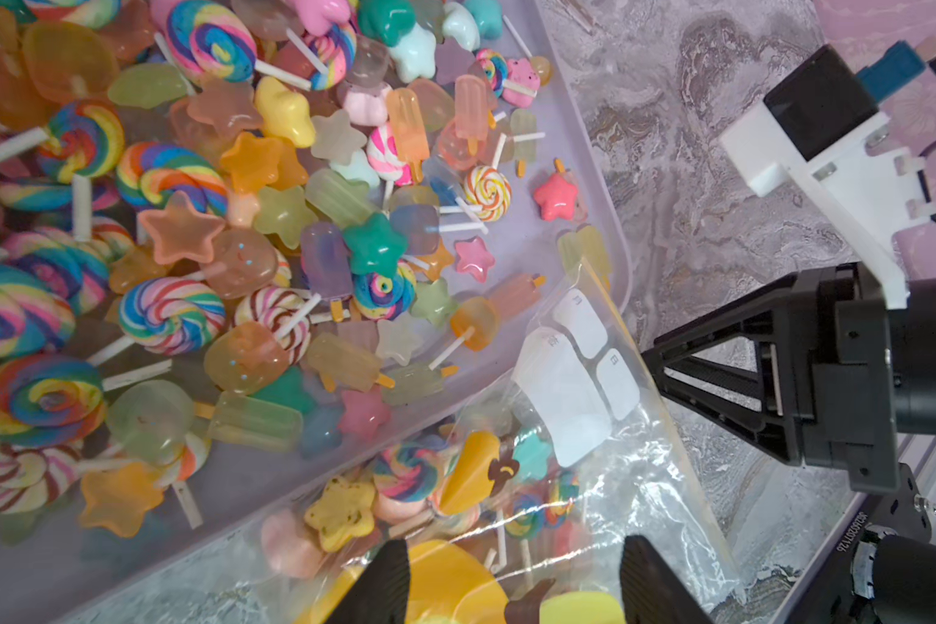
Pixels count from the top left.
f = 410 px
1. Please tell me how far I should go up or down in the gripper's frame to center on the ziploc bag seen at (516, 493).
down: 1.4 inches
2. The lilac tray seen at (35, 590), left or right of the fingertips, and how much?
left: 5.6 inches
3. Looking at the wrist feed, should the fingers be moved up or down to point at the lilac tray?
down
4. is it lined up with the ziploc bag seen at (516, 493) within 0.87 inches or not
no
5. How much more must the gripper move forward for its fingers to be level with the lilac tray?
0.5 inches
